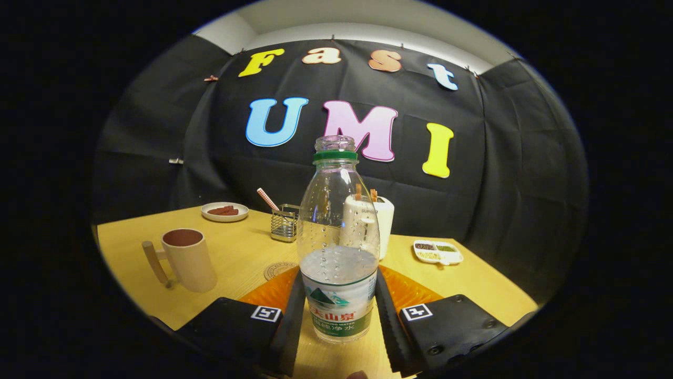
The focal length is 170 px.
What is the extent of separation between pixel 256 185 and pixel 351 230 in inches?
29.29

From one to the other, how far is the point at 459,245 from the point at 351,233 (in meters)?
0.621

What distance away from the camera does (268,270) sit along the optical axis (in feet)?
0.856

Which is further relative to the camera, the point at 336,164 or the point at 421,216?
the point at 421,216

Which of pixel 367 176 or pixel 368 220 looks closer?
pixel 368 220

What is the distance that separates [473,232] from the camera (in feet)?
2.138

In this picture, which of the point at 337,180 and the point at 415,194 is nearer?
the point at 337,180

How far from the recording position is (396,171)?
2.202 ft

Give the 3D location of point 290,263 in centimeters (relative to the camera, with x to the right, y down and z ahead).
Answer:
(-9.5, 14.6, 29.4)

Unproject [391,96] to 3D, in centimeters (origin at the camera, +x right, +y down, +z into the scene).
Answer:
(23.7, -54.0, 65.4)

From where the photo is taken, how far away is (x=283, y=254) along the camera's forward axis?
0.332 m

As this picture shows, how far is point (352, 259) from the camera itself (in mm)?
102

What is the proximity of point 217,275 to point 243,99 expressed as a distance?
0.978 m

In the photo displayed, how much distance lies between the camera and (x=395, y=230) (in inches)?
27.17

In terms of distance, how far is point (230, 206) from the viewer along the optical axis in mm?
624

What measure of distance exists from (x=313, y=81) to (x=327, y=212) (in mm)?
893

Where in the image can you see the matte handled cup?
(185, 259)

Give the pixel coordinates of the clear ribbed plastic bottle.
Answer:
(338, 247)

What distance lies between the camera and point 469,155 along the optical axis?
2.119 feet
